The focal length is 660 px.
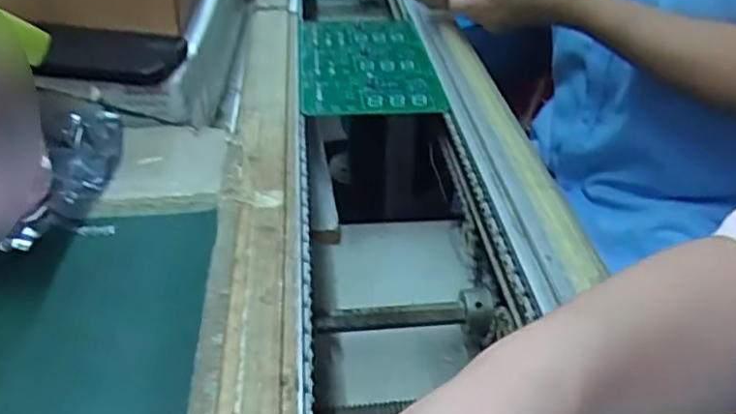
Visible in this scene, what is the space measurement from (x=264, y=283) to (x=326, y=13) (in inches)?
31.03

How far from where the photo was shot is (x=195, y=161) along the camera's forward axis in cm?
45.6

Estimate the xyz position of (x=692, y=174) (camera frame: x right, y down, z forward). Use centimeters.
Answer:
(31.1, -3.1, 62.1)

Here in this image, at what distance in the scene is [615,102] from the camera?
63.6 cm

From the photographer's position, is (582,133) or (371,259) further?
(582,133)

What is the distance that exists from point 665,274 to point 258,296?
0.20m

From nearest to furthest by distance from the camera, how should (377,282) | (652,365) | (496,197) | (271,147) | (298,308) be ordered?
(652,365) → (298,308) → (496,197) → (271,147) → (377,282)

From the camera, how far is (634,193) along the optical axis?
66.6 centimetres

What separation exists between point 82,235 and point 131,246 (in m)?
0.03

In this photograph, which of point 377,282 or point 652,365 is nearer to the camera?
point 652,365

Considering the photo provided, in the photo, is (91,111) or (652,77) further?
(652,77)

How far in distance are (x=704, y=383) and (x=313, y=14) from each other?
92.4 cm

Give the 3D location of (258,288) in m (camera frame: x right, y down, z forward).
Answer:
(-0.058, 0.043, 0.351)

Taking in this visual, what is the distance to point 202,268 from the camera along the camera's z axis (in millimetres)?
357

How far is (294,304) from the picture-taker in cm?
34.9

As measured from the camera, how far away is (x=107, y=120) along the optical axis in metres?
0.47

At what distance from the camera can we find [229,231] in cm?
38.8

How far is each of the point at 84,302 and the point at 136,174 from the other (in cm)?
12.5

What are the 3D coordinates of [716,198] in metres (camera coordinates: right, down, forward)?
(0.340, -0.008, 0.632)

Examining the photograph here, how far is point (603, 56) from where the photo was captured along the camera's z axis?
59.5cm

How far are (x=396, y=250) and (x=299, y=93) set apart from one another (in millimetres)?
158

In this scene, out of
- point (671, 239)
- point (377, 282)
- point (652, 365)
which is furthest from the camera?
point (671, 239)

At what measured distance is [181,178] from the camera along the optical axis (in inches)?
17.27
